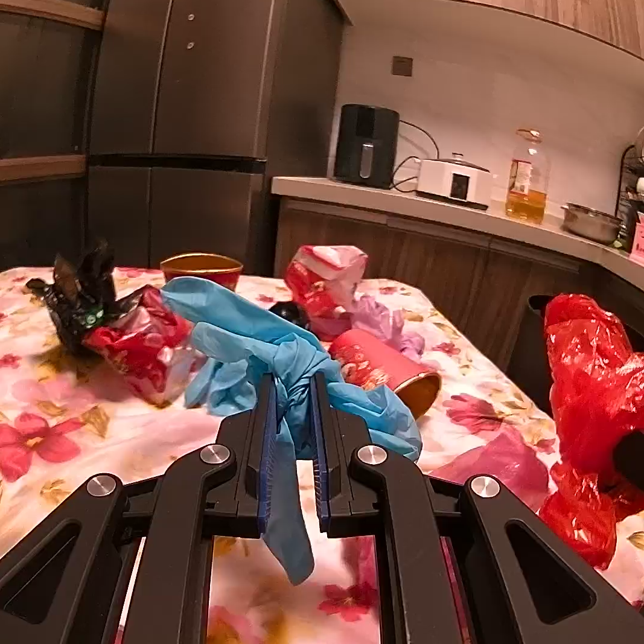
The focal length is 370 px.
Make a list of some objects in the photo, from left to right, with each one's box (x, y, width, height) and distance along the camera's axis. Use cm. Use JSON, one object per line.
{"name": "red snack wrapper", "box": [84, 285, 114, 121], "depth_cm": 26.8}
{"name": "red paper cup", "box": [160, 253, 83, 38], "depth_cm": 35.6}
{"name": "red snack wrapper", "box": [284, 245, 84, 80], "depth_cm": 48.5}
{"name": "red paper cup", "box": [330, 329, 111, 90], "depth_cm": 28.0}
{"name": "black air fryer", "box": [334, 104, 66, 85], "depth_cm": 117.3}
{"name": "pink plastic bag", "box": [350, 295, 74, 66], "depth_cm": 42.1}
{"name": "white toaster", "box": [415, 158, 78, 52], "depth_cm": 106.0}
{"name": "cooking oil bottle", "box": [505, 129, 45, 95], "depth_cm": 105.9}

